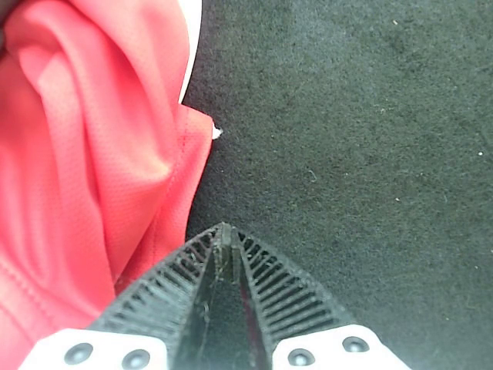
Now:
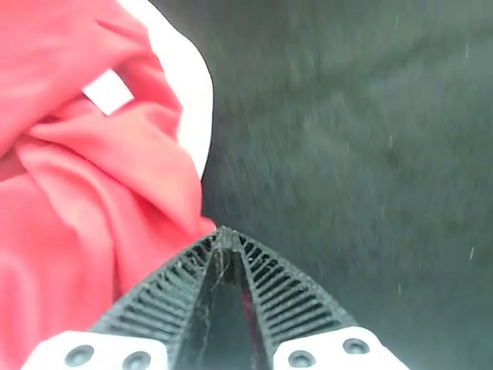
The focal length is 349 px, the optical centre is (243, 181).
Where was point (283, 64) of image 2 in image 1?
out of view
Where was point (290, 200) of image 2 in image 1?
[276, 101]
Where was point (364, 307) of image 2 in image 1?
[358, 214]
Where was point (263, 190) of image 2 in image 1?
[244, 90]
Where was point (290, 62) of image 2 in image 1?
out of view
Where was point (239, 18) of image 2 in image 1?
out of view
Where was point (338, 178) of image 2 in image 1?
[332, 71]
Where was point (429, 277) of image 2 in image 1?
[431, 178]
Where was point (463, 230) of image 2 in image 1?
[473, 125]
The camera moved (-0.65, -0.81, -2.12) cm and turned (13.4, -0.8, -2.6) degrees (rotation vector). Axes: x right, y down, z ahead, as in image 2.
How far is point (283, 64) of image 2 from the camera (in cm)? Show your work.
Match in image 1: out of view, so can't triangulate
Depth ~ 21.0 cm
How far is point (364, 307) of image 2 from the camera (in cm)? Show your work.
Match in image 1: (358, 214)
Lens distortion: small
Corrected for the turn = (358, 214) rotated by (-13.4, 0.8, 2.6) degrees = (366, 306)
Disparity in x = 366 - 364 = 2 px, too small to triangulate
Depth ~ 15.9 cm
